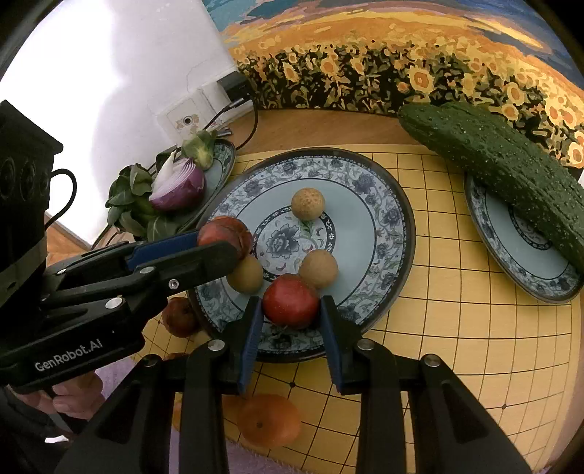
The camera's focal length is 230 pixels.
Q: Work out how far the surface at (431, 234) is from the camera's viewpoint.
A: Around 0.136 m.
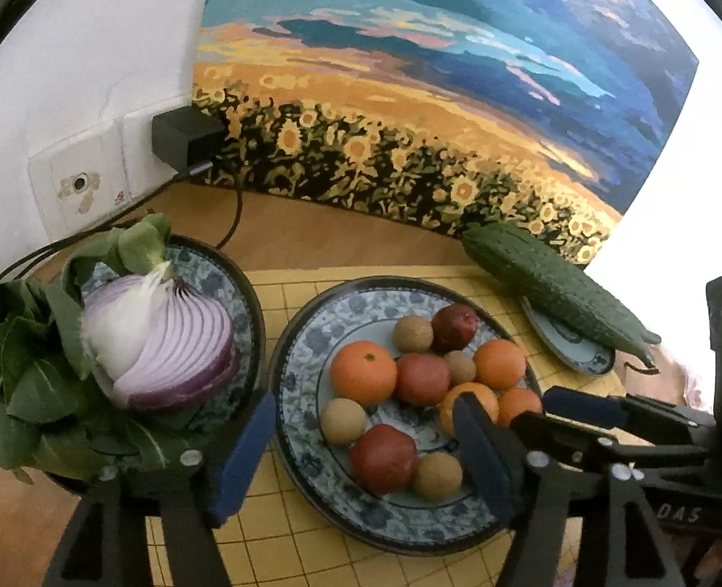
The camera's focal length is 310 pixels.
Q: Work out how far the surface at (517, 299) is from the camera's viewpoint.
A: Around 0.279 m.
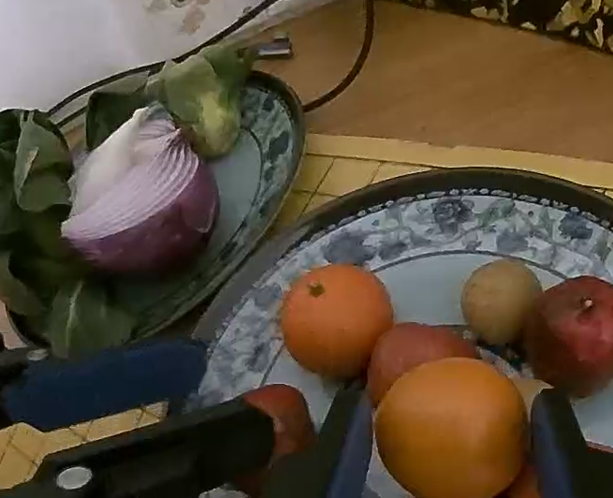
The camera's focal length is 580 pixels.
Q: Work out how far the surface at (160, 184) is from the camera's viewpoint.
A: Around 0.210 m.
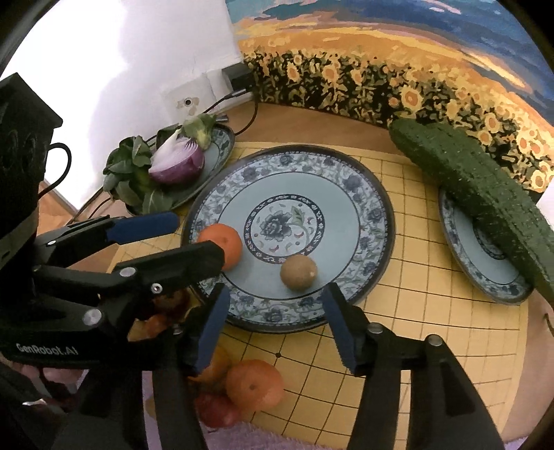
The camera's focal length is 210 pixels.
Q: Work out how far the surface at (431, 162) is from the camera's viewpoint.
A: Around 0.137 m.
